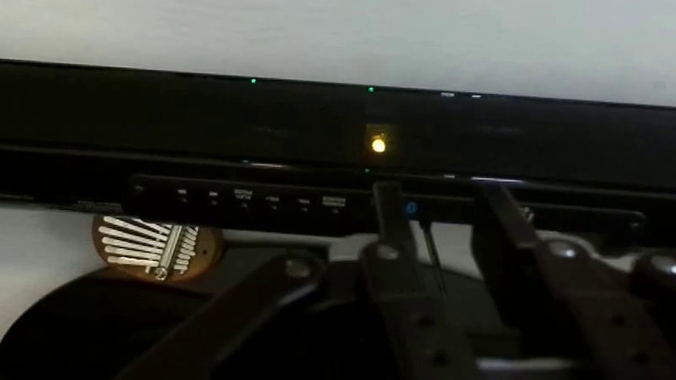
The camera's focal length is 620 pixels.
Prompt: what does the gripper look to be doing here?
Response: reaching toward a black button panel

Prompt: Figure out whether the spot at x=105, y=104 or the small thumb piano at x=156, y=249 is nearer the camera.
Response: spot at x=105, y=104

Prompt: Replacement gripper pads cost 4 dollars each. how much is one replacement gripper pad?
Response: 4 dollars

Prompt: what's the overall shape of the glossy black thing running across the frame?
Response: long, straight bar

Prompt: What is the distance between the camera and the button panel at x=257, y=199 (centimetres)? Number only.
Response: 26.6

Prompt: So how far is the button panel at x=257, y=199 from the spot at x=105, y=104 (centimetres)? Number only.
Response: 8.6

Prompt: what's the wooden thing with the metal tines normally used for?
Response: It's for playing music by plucking the tines with your thumbs.

Prompt: Give me the depth of the spot at x=495, y=119. [centimetres] Number only.
Response: 28.5

